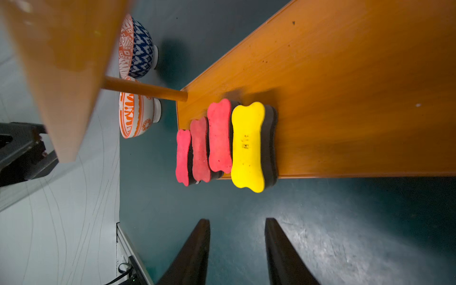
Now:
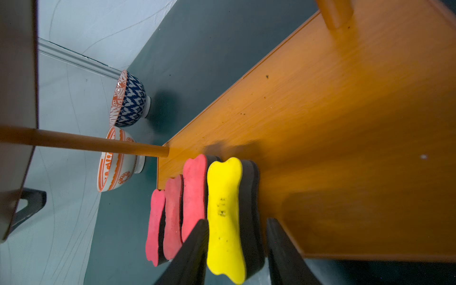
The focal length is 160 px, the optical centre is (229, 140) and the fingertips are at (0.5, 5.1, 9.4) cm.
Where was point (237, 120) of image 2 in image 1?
[258, 67]
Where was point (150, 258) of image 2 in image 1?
[181, 180]
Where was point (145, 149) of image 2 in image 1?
[166, 93]
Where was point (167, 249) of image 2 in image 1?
[196, 174]
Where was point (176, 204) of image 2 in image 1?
[202, 141]
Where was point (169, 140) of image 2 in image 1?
[187, 85]
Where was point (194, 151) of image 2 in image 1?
[214, 96]
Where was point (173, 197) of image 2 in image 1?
[199, 135]
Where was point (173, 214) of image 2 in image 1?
[200, 148]
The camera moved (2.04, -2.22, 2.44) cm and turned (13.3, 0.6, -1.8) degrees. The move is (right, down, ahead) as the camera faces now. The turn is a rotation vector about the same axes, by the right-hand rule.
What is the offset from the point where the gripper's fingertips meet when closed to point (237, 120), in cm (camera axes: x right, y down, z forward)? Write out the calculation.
In image 1: (258, 67)
Lens distortion: small, but non-square pixels can throw off triangulation
Estimated depth ≈ 15.7 cm
Right of the camera ≈ 0.7 cm
Down from the camera ≈ -1.8 cm
From the fingertips = (right, down, depth) − fingertips = (0.7, -1.8, 15.7) − (0.5, 5.1, 9.4) = (0.2, -6.9, 6.3) cm
Is that point where the fingertips would close? no
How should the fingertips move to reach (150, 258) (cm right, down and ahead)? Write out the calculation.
In image 1: (181, 180)
Lens distortion: small, but non-square pixels can throw off triangulation
Estimated depth ≈ 16.6 cm
Right of the camera ≈ -8.3 cm
Down from the camera ≈ 11.4 cm
From the fingertips = (right, down, depth) − fingertips = (-8.3, 11.4, 16.6) − (0.5, 5.1, 9.4) = (-8.8, 6.3, 7.2) cm
Is that point where the fingertips would close? no
